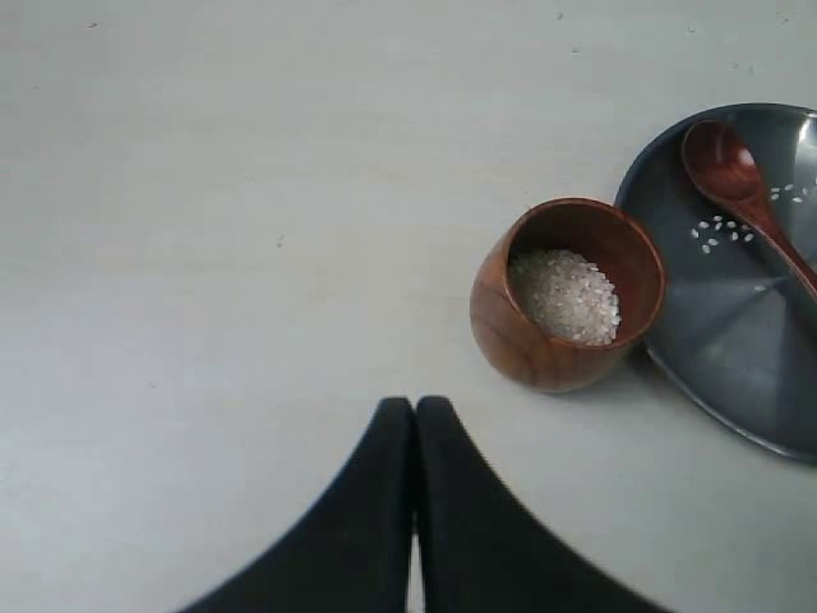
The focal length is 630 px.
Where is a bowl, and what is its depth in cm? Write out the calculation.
Location: (596, 230)
Edges: (496, 369), (634, 219)
Size in the image = √((634 − 496)² + (369 − 219)²) = 204 px
Actual size ≈ 8.7 cm
Distance = focal length × actual size ÷ size in the image = 630 × 8.7 ÷ 204 = 26.9 cm
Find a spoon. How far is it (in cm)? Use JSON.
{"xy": [719, 162], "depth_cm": 35.9}
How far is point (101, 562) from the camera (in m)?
0.268
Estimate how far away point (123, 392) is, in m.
0.296
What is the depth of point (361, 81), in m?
0.376
